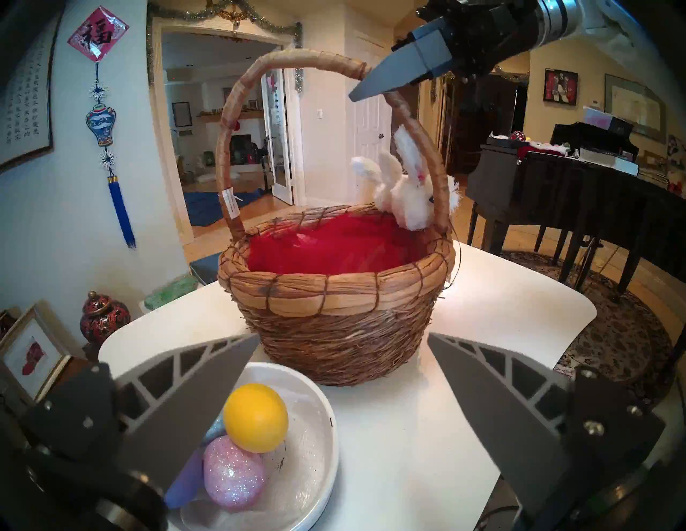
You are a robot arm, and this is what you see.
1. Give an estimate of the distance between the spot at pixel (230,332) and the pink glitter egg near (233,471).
20.6 centimetres.
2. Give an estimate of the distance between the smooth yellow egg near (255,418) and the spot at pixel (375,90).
23.0 centimetres.
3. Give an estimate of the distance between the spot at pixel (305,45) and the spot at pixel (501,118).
334.1 centimetres.
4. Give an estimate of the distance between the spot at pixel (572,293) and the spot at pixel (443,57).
42.6 centimetres.
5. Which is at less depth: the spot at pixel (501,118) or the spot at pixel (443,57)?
The spot at pixel (443,57).
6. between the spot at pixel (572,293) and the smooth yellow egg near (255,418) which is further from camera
The spot at pixel (572,293).
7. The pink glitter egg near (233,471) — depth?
13.8 centimetres.
